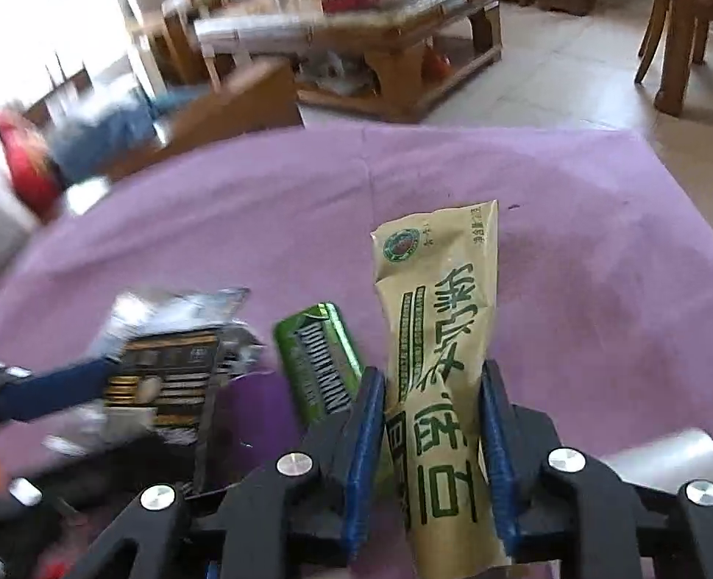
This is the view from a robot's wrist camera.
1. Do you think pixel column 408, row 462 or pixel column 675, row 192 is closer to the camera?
pixel column 408, row 462
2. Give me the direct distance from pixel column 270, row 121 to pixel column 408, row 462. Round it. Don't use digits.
ninety-four centimetres
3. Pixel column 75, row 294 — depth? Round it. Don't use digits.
twenty-seven centimetres
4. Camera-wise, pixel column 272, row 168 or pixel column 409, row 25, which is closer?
pixel column 272, row 168
